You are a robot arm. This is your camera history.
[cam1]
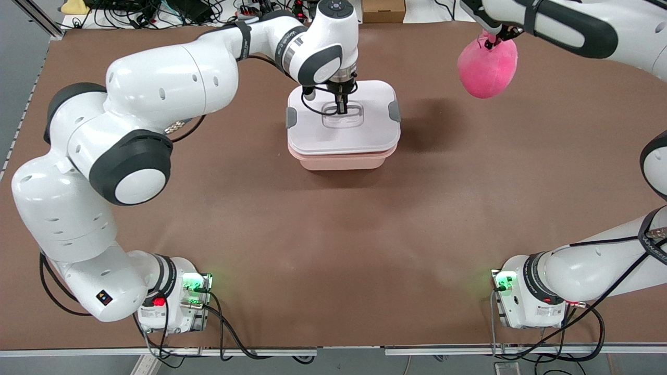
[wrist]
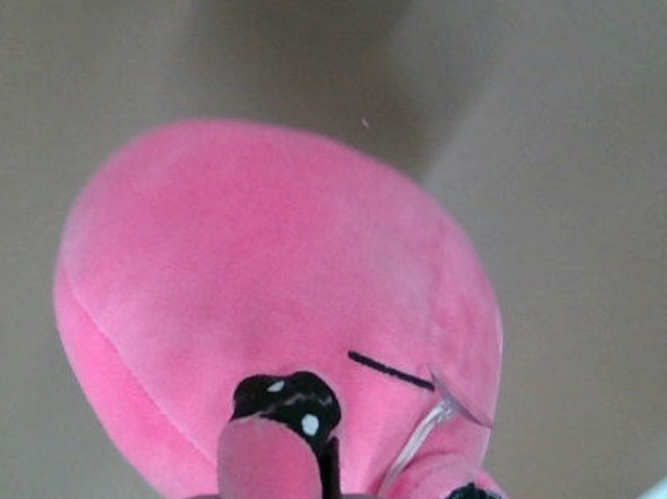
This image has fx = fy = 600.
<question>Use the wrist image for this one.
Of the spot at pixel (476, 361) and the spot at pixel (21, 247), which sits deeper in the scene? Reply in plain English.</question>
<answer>The spot at pixel (21, 247), it's more distant.</answer>
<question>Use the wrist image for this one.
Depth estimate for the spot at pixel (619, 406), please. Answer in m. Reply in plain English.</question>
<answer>It's roughly 0.545m from the lens.</answer>
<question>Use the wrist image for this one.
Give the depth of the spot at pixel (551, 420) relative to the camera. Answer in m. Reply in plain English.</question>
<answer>Maybe 0.552m.</answer>
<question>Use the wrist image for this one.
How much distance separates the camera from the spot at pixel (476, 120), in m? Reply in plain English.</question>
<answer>Approximately 0.460m.</answer>
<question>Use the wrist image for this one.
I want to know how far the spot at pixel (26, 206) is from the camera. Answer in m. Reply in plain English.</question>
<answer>The depth is 0.495m.</answer>
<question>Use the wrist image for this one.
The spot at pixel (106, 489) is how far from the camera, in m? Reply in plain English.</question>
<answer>Somewhere near 0.596m.</answer>
